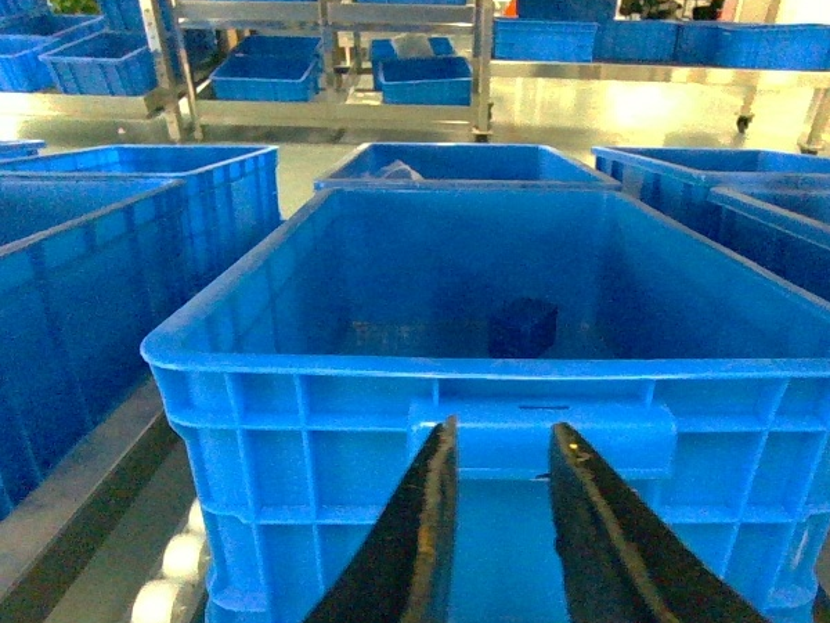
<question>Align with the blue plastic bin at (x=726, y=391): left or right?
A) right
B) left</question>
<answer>A) right</answer>
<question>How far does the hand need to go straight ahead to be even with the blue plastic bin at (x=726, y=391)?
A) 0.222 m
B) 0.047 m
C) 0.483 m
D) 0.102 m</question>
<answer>D) 0.102 m</answer>
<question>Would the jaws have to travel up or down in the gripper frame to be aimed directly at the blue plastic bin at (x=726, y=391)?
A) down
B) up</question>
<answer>A) down</answer>
